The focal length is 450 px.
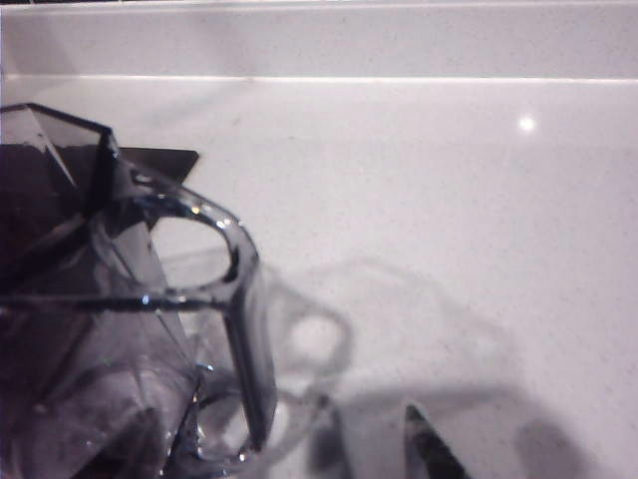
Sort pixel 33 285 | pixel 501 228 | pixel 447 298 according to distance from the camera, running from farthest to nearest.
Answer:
1. pixel 501 228
2. pixel 447 298
3. pixel 33 285

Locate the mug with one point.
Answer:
[110,340]

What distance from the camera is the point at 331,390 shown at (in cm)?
16.3

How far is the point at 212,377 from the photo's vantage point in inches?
6.64

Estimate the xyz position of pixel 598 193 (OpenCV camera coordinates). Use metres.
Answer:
(0.141, -0.023, 0.235)

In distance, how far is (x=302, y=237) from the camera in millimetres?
225

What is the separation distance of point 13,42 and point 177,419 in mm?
378

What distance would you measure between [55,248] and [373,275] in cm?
14.4

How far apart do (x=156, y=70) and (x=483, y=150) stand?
10.54 inches

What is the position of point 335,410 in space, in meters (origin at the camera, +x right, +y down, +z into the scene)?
(0.004, 0.060, 0.158)

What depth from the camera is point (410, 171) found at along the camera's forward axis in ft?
0.86

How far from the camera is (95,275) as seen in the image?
8.2cm

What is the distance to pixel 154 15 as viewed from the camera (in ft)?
1.12

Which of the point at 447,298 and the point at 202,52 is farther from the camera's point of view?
the point at 202,52

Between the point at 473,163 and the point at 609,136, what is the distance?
3.46 inches

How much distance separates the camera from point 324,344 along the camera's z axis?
0.18 m

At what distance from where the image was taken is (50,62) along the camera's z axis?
1.258 feet

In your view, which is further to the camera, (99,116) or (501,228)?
(99,116)
